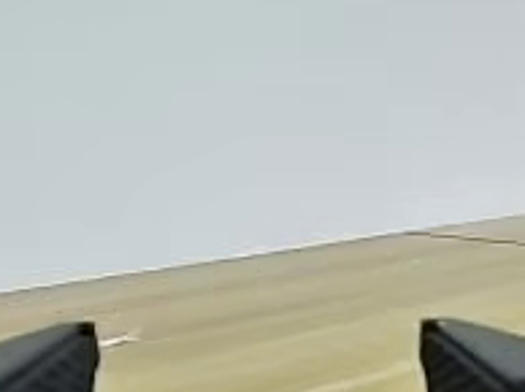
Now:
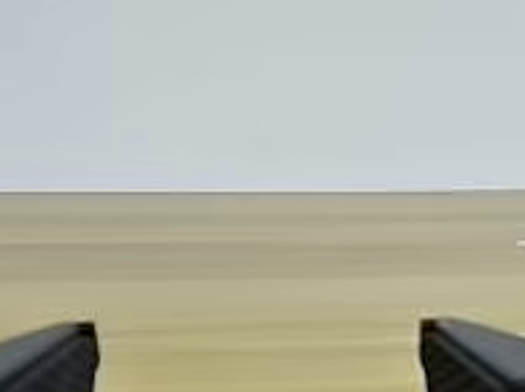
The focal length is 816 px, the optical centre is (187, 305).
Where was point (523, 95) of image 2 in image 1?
[63, 204]
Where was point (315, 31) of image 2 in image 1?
out of view
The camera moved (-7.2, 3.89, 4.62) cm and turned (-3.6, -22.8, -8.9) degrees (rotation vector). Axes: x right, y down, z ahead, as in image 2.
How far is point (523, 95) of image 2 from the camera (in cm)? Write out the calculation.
Same point in image 1: (63, 204)
Lens distortion: small
With the camera's turn undone = (63, 204) rotated by (3.6, 22.8, 8.9) degrees = (414, 155)
Parallax in x = 414 − 523 = -109 px
Pixels from centre = 414 − 187 = 227 px
Depth = (focal length × move right − pixels from centre × move ahead) / parallax = (816 × (-7.2) − 227 × 4.62) / (-109) = (-5875.2 − 1048.74) / (-109) = -6923.94 / (-109) = 63.5 cm
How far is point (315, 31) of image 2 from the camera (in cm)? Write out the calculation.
Same point in image 1: out of view, so can't triangulate
Depth ≈ 60.9 cm
